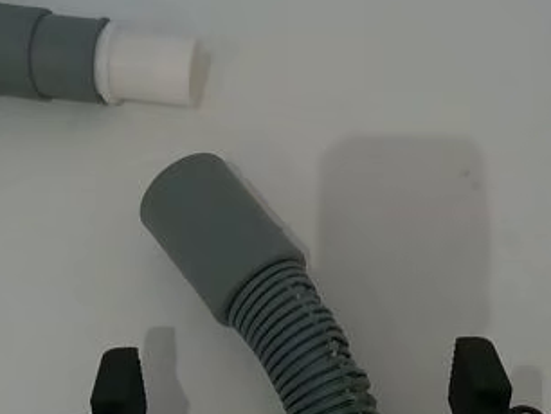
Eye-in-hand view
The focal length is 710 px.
In terms of distance to the camera, between the point at [519, 312] and the point at [78, 188] the larger belongs to the point at [78, 188].
Of the point at [328, 270] and the point at [528, 18], the more remote from the camera is the point at [528, 18].
Checking the point at [332, 76] against the point at [370, 292], the farther from the camera turns out to be the point at [332, 76].
